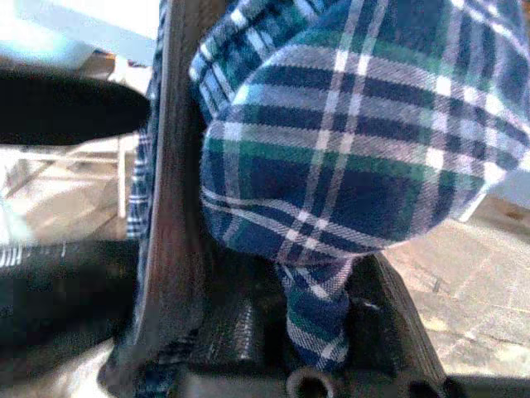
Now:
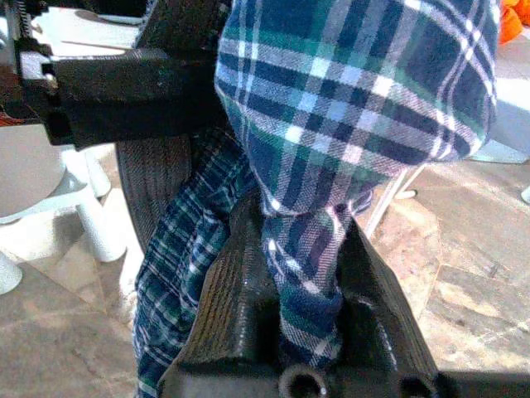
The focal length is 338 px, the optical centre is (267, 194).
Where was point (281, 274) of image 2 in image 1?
moved
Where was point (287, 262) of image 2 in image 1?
moved
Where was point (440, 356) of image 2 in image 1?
hidden
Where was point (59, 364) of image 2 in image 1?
out of view
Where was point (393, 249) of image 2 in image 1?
hidden
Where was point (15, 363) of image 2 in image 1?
out of view
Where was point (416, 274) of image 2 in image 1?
hidden
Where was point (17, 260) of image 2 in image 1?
out of view
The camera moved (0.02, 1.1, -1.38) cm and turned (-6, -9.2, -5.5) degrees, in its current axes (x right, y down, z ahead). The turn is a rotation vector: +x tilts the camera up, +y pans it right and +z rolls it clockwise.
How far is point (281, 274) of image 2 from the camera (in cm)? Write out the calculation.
Match in image 1: it moved, so can't triangulate
Estimated depth ≈ 6.0 cm
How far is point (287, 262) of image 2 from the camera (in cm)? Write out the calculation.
Match in image 1: it moved, so can't triangulate
Estimated depth ≈ 6.0 cm
